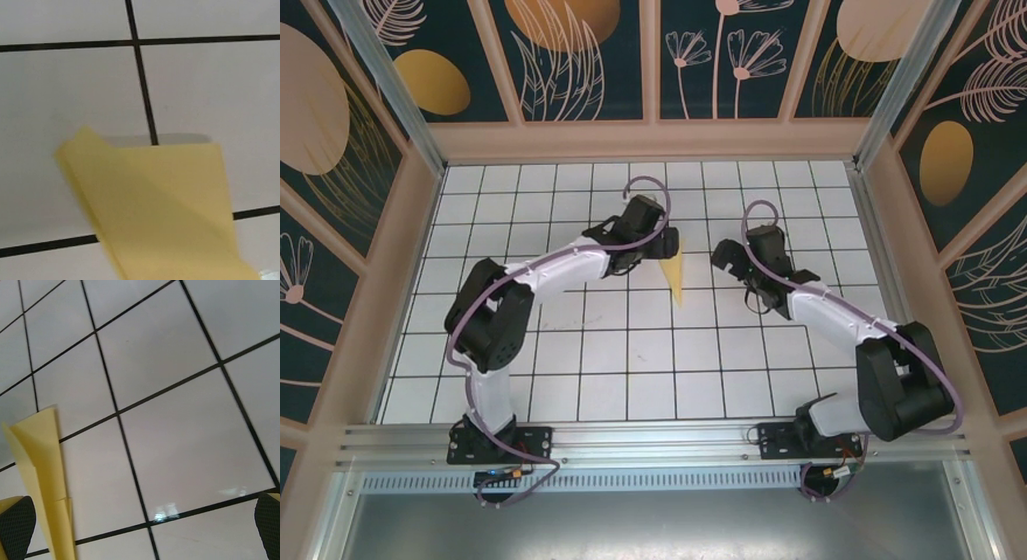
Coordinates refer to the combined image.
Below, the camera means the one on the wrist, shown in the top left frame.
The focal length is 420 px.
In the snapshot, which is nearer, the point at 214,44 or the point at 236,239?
the point at 236,239

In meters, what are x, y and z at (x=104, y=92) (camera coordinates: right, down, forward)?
(-0.018, -0.024, 0.215)

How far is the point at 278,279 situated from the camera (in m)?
0.20

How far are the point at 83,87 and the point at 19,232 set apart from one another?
0.256 feet

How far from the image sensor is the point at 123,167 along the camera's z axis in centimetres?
20.4

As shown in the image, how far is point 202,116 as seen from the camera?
22.3 cm

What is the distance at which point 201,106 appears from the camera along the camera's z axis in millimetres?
224

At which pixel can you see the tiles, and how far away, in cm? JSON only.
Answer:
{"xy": [37, 126], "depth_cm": 20.2}

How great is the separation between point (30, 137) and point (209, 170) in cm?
9.0

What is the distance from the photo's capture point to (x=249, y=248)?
8.09 inches

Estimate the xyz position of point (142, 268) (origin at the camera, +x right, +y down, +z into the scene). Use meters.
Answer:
(0.001, 0.060, 0.191)

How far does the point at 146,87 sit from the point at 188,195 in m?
0.06

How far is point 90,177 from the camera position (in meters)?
0.20

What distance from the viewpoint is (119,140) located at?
0.21m

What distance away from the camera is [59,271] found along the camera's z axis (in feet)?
0.60

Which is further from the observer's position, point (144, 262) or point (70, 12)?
point (70, 12)

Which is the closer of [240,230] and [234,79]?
[240,230]

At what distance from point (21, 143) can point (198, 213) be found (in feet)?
0.30
